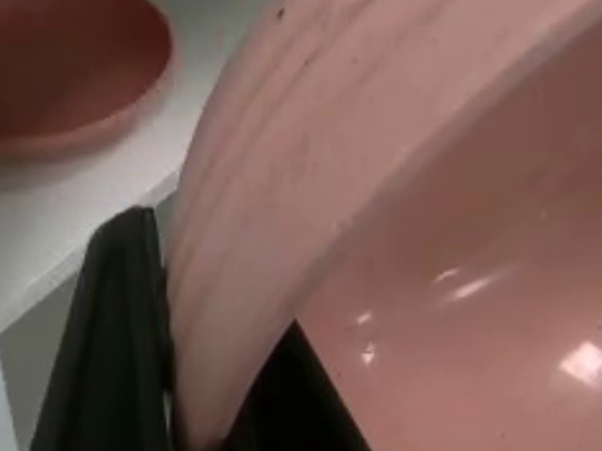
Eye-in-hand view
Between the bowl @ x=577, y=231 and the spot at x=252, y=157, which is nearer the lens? the spot at x=252, y=157
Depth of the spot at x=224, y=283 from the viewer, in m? 0.084 m
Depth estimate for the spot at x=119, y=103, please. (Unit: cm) 46.3 cm
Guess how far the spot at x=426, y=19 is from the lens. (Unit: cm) 7.5 cm
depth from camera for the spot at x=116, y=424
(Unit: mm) 79 mm
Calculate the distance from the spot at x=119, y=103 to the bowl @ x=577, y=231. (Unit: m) 0.339 m
